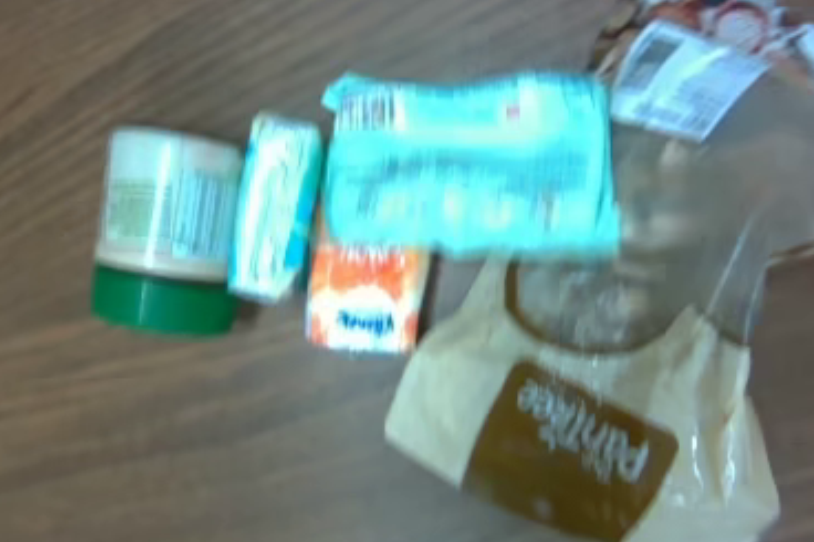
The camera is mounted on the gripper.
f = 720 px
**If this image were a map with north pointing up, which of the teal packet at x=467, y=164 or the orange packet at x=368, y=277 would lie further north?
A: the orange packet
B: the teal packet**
B

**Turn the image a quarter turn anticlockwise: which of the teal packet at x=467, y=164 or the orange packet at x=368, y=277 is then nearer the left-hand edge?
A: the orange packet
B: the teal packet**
B

